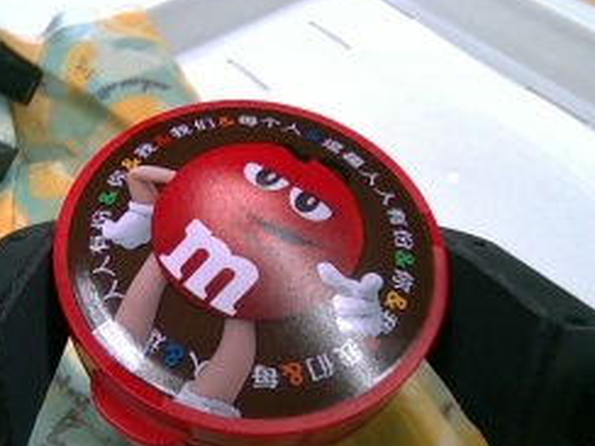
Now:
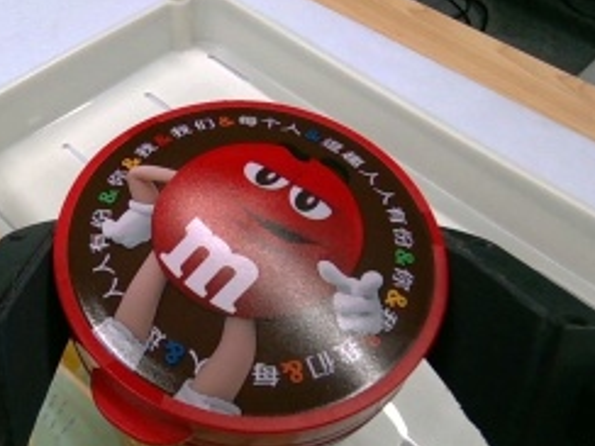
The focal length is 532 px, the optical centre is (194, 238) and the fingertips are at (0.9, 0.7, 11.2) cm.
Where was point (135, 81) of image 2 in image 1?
[293, 12]
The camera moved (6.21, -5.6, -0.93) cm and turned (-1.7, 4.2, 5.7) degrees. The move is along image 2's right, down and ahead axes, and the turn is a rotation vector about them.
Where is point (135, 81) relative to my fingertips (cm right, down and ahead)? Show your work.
Same point in image 1: (293, 12)
Lens distortion: small
With the camera's turn undone = (293, 12) rotated by (1.7, -4.2, -5.7) degrees = (231, -11)
Disparity in x = 231 - 135 = 96 px
Pixels from centre = 231 - 194 = 37 px
Depth = (focal length * move right - pixels from centre * move ahead) / disparity = (532 * 6.21 - 37 * (-0.93)) / 96 = (3303.72 - (-34.41)) / 96 = 3338.13 / 96 = 34.8 cm
Right of the camera = (x - centre x) * depth / focal length = (135 - 194) * 34.8 / 532 = -3.9 cm
Down from the camera = (y - centre y) * depth / focal length = (81 - 238) * 34.8 / 532 = -10.3 cm
Offset = (right, down, depth) - fingertips = (-3.9, -10.3, 34.8) - (0.9, 0.7, 11.2) = (-4.8, -11.0, 23.6) cm
Is that point where the fingertips would close? no
